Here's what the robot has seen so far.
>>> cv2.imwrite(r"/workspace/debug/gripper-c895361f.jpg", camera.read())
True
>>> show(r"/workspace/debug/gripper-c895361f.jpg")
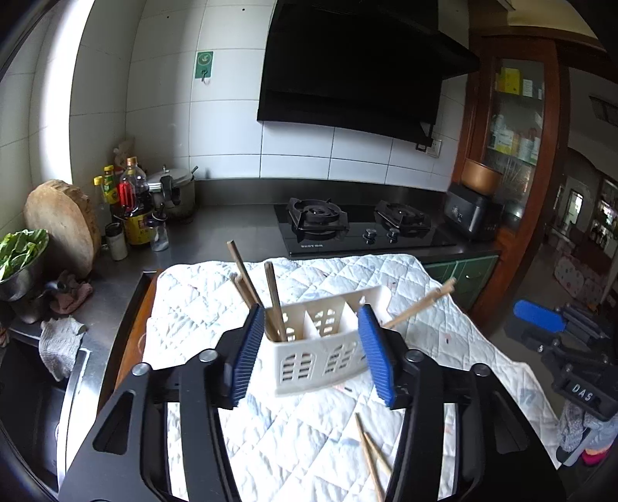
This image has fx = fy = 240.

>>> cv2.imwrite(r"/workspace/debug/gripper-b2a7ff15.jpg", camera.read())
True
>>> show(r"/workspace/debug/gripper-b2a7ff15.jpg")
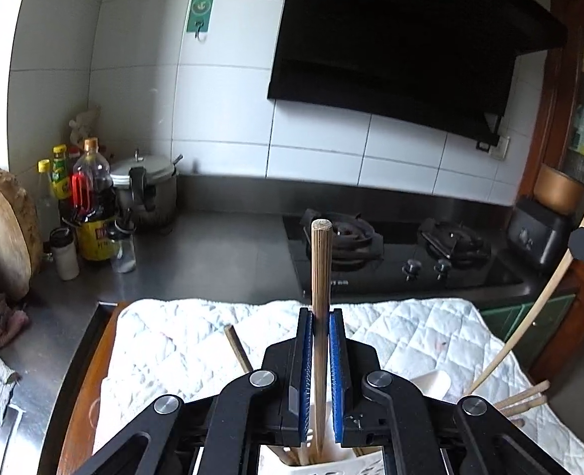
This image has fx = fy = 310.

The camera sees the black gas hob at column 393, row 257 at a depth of 87.0 centimeters.
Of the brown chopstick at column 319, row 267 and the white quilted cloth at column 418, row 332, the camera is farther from the white quilted cloth.
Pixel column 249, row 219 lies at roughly 97.8 centimeters from the camera.
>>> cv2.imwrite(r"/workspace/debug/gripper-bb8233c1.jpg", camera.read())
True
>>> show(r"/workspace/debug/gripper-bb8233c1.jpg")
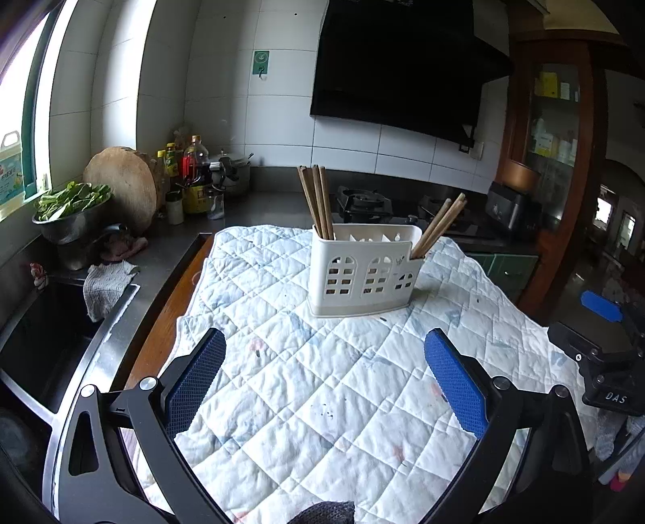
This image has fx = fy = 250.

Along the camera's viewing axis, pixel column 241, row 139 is 103.0 centimeters out.
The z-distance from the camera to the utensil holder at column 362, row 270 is 37.3 centimeters.
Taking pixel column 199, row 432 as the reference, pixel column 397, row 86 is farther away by 69.7 centimeters.
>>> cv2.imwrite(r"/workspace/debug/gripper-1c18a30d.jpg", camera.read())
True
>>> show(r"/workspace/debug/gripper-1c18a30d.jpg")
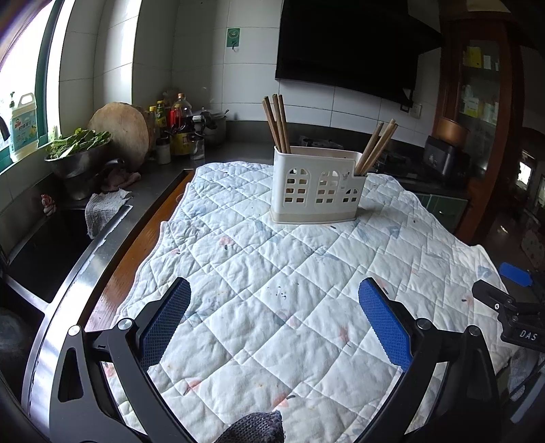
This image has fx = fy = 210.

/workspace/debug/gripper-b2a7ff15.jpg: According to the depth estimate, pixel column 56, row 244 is 53.3 centimeters from the camera.
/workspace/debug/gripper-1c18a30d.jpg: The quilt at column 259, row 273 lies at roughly 30.4 centimeters from the camera.
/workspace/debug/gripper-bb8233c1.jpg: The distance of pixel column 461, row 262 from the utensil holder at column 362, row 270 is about 42.7 centimeters.
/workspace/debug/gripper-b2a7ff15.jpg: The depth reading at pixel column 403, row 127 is 99.6 centimeters.
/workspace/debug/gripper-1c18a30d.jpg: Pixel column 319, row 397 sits 15.4 centimeters from the camera.
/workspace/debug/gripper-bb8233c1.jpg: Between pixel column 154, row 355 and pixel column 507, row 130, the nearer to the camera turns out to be pixel column 154, row 355.
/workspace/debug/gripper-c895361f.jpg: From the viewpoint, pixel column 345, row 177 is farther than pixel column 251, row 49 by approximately 42.2 centimeters.
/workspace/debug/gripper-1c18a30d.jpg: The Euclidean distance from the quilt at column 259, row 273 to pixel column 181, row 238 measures 16.1 centimeters.
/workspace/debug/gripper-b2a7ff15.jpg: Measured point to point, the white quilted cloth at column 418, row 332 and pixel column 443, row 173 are 79.3 centimeters apart.
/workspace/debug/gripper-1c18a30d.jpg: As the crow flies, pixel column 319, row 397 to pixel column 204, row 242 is 29.6 centimeters.
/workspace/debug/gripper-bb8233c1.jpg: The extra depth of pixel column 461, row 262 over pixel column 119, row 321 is 29.8 centimeters.
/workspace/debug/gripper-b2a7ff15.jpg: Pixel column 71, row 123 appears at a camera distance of 68.1 centimeters.
